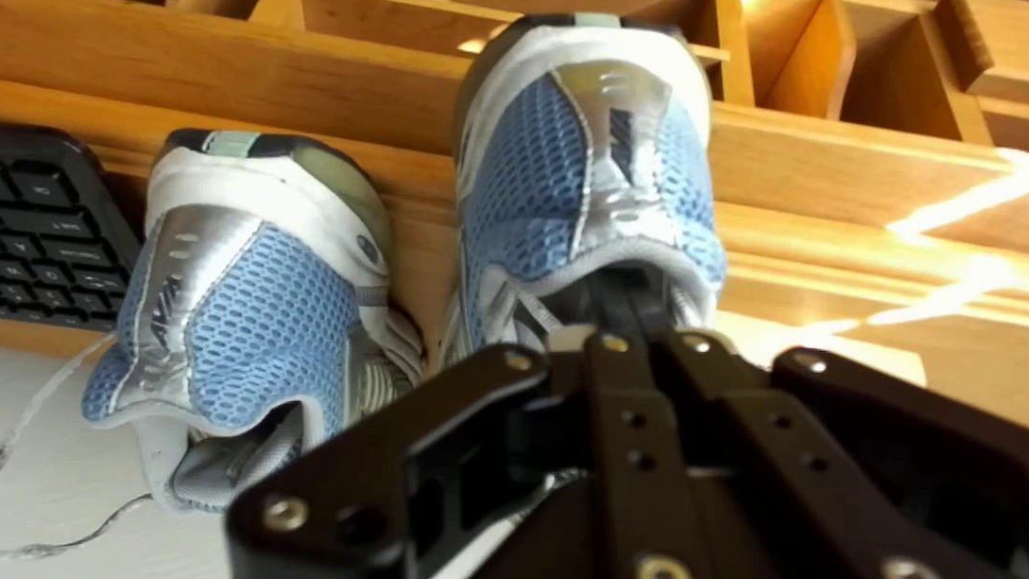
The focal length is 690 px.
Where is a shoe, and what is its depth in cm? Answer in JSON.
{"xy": [267, 350], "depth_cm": 21.5}
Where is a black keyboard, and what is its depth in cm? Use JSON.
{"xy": [8, 241], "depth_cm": 29.6}
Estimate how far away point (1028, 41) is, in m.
0.429
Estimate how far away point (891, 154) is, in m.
0.295
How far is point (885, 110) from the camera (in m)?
0.482
